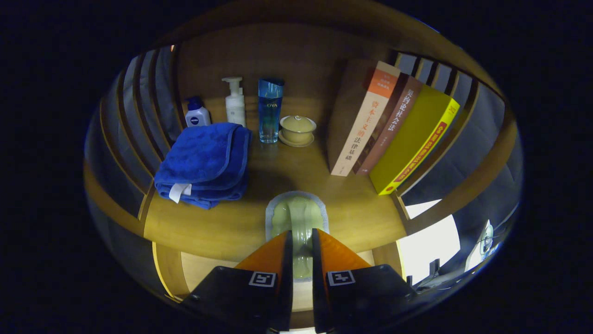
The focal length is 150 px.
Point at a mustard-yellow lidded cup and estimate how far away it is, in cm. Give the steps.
Pixel: (297, 128)
Edges: (280, 128), (312, 134)
Size in pixels = √((312 − 280)² + (134 − 128)²) = 33 px
True size ≈ 7.0 cm
Depth = focal length × true size / size in pixels = 150 × 7.0 / 33 = 31.8 cm
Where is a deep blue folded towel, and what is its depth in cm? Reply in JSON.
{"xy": [204, 163], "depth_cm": 20.1}
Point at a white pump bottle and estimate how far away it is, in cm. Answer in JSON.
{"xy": [235, 103], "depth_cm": 26.9}
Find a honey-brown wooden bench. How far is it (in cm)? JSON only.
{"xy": [222, 222], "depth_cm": 20.4}
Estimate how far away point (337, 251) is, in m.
0.096
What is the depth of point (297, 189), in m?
0.274
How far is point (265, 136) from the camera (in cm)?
34.2
